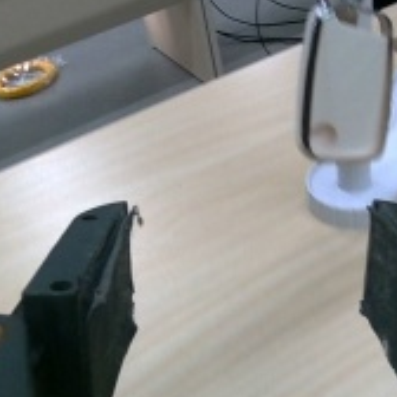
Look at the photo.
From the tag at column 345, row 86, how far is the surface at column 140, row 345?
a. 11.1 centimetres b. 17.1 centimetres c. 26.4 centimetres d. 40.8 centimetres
b
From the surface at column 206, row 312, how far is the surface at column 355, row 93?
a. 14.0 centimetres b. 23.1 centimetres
a
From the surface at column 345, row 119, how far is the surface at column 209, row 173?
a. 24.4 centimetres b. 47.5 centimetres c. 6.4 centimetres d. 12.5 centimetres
d
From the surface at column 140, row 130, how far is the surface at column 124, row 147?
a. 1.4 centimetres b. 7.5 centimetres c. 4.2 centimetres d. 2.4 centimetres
d
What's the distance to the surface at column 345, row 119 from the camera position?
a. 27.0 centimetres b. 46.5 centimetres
a
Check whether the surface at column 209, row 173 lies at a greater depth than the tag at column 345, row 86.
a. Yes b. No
a
